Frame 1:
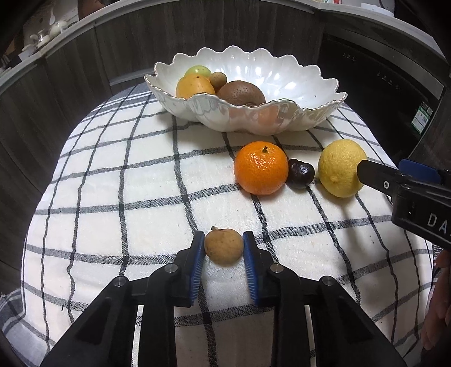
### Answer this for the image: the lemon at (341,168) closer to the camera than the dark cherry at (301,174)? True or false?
true

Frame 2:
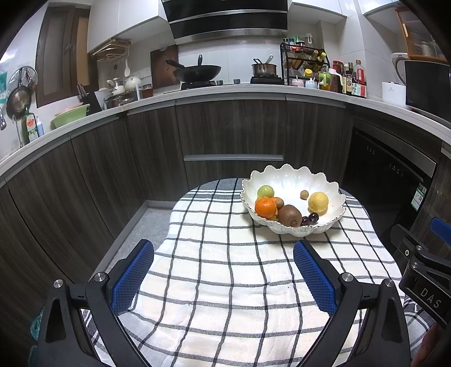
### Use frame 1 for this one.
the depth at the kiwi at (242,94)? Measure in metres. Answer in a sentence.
The kiwi at (242,94) lies at roughly 0.165 m from the camera.

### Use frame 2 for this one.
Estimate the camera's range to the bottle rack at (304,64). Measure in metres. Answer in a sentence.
The bottle rack at (304,64) is at a depth of 0.907 m.

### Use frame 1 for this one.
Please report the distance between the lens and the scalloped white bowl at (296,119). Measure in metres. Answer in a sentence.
Along the camera's viewing axis, the scalloped white bowl at (296,119) is 0.144 m out.

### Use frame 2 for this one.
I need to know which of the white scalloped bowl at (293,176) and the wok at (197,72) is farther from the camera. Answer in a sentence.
Of the white scalloped bowl at (293,176) and the wok at (197,72), the more remote from the camera is the wok.

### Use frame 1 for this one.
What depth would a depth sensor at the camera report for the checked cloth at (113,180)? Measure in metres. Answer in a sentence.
As far as I can tell, the checked cloth at (113,180) is 0.161 m from the camera.

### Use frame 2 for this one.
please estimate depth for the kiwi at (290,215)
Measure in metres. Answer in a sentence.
Relative to the camera, the kiwi at (290,215) sits at a depth of 0.367 m.

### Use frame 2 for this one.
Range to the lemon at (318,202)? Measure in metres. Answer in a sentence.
The z-distance from the camera to the lemon at (318,202) is 0.396 m.

